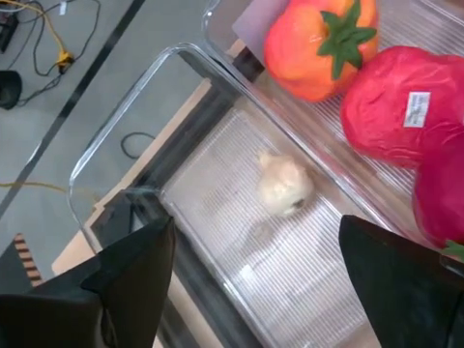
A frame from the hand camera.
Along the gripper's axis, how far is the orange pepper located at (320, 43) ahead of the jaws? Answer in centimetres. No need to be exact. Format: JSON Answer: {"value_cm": 12}
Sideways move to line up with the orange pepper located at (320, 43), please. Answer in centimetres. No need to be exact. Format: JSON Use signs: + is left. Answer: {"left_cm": -5}
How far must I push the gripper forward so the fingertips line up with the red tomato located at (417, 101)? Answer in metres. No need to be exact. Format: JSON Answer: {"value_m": 0.08}
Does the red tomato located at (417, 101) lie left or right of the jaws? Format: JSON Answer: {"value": "right"}
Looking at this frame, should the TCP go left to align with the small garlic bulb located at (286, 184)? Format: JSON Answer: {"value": false}
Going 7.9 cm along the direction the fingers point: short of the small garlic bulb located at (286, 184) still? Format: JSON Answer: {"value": true}
